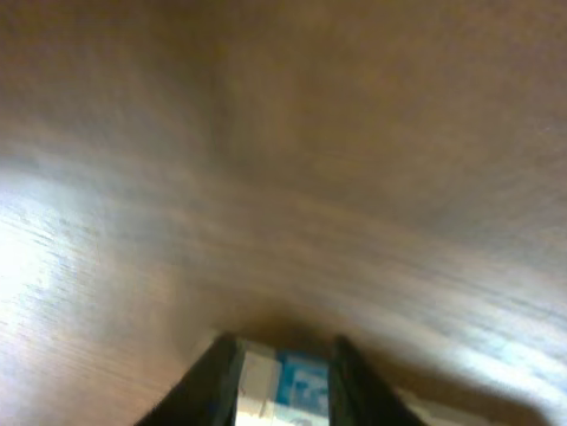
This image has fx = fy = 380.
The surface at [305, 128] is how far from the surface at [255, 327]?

8.0 cm

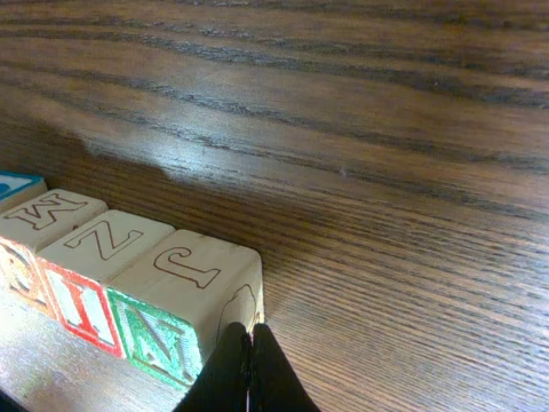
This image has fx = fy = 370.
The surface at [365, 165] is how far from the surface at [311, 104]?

1.7 cm

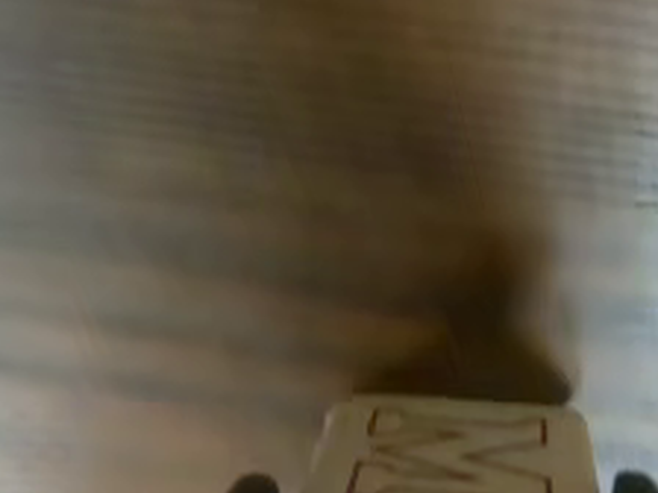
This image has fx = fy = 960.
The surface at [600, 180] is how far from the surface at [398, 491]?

3.5 cm

